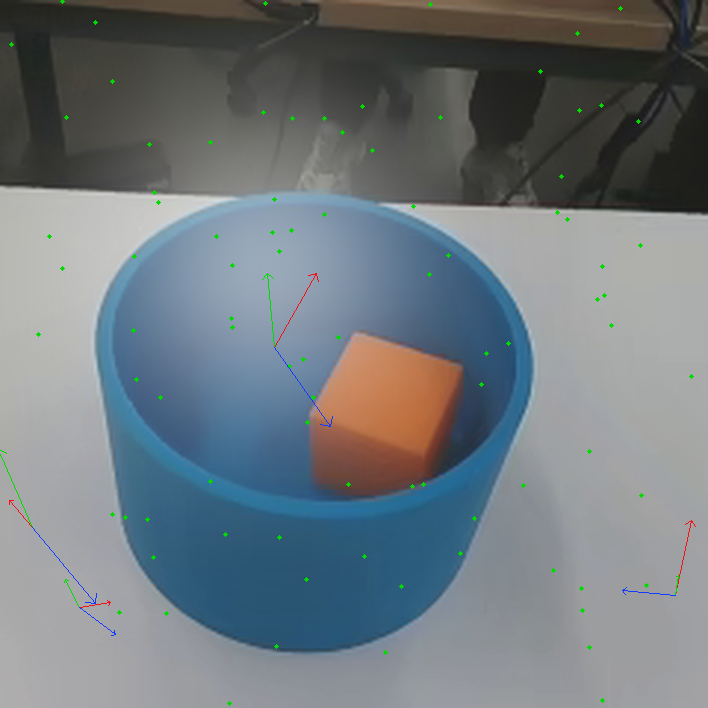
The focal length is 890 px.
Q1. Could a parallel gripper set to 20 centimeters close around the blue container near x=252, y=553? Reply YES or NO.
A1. YES

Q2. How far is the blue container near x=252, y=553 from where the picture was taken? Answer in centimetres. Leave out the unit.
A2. 31.0

